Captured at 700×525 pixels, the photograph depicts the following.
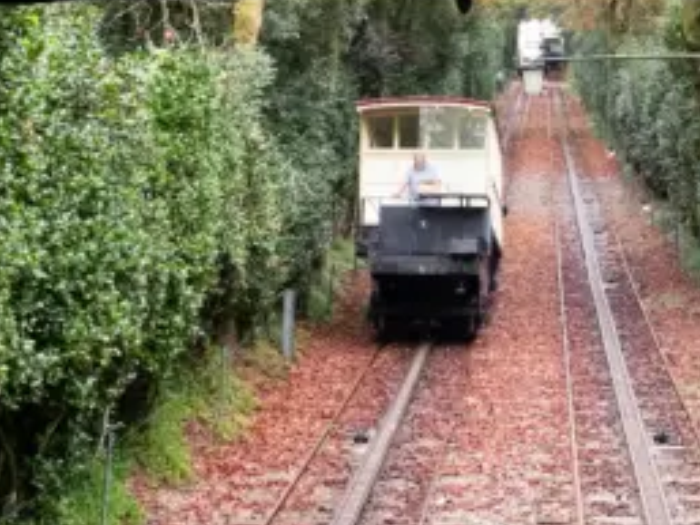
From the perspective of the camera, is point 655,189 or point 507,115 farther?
point 507,115

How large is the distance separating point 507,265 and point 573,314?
7180mm

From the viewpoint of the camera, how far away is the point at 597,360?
2483cm

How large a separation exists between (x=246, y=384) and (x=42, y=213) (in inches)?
400

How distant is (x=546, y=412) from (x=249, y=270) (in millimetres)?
5399

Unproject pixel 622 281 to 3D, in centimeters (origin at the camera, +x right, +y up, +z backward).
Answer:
(720, -50, -3428)

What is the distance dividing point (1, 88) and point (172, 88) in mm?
7493

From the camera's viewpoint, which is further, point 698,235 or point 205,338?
point 698,235

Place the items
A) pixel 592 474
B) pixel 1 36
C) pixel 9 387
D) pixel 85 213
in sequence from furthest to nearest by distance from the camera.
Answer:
1. pixel 592 474
2. pixel 85 213
3. pixel 9 387
4. pixel 1 36

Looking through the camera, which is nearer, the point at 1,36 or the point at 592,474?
the point at 1,36

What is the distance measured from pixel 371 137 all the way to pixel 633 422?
9.19 metres

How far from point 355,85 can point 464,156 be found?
7127 millimetres

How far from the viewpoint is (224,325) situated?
2140cm

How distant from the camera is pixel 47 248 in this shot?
12028 mm

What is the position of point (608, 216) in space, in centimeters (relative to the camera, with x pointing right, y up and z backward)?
(938, 168, -4710)

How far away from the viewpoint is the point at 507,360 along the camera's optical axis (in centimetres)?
2462

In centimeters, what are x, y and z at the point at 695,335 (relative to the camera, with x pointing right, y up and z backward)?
(717, -152, -2674)

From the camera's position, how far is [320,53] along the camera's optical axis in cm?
2743

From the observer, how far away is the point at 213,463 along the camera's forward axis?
1787cm

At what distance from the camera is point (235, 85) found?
1997 centimetres

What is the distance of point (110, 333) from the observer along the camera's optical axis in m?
13.3

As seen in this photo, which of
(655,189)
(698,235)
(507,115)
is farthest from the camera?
(507,115)

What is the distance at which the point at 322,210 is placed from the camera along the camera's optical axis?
88.9 feet
